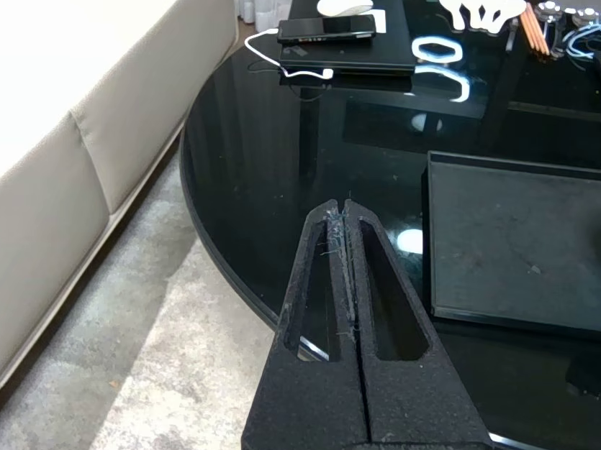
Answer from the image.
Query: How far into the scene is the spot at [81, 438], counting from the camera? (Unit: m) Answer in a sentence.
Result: The distance between the lens and the spot at [81, 438] is 0.781 meters.
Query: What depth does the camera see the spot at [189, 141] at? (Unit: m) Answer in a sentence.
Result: The spot at [189, 141] lies at roughly 0.634 meters from the camera.
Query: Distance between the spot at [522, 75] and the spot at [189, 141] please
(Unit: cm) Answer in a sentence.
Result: Between the spot at [522, 75] and the spot at [189, 141], the distance is 56.9 centimeters.
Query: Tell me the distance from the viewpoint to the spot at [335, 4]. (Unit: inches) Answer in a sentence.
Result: Measured from the camera, the spot at [335, 4] is 35.7 inches away.
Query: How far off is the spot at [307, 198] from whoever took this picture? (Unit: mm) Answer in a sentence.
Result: From the viewpoint of this photo, the spot at [307, 198] is 558 millimeters away.
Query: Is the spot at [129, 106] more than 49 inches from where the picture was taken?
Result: no
